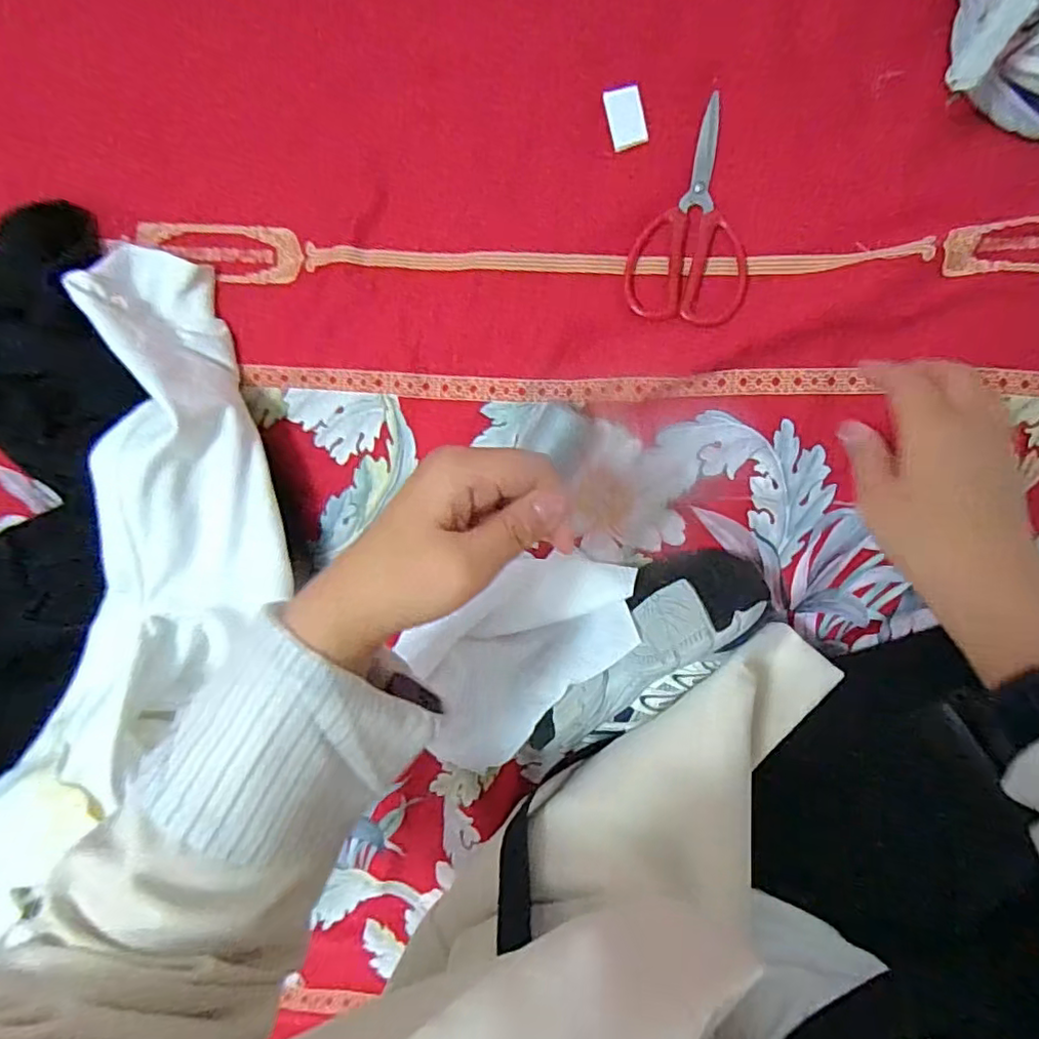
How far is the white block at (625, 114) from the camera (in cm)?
41.5
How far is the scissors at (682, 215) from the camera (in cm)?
42.0
